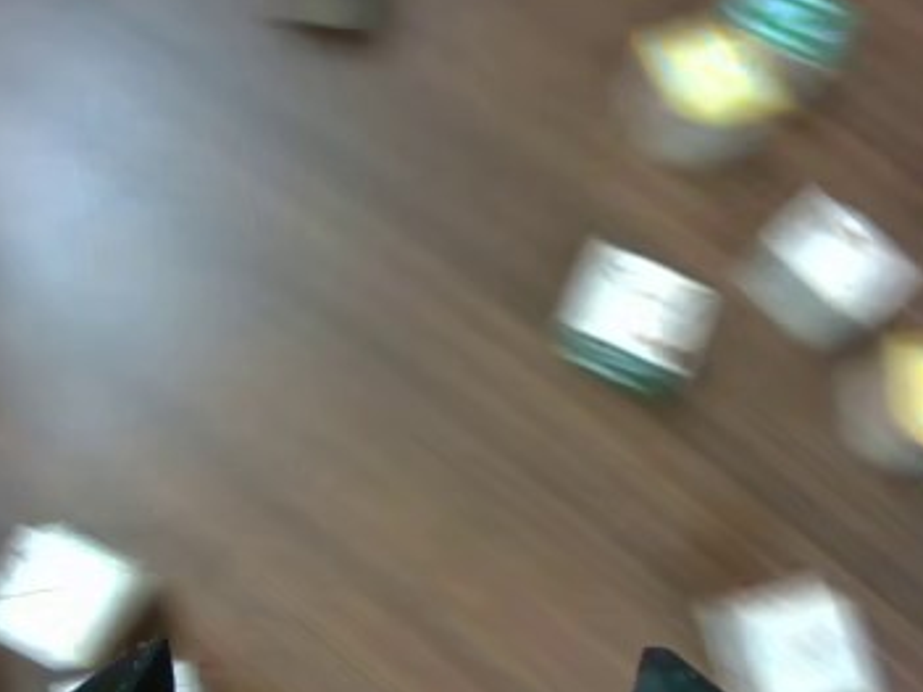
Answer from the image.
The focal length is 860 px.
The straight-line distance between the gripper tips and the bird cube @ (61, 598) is 16 cm.
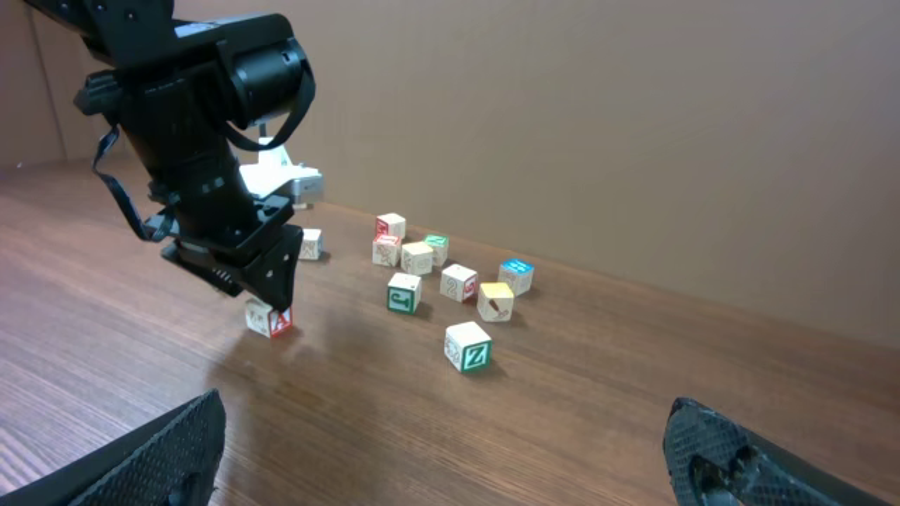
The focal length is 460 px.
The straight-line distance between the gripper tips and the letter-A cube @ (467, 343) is 30 cm.
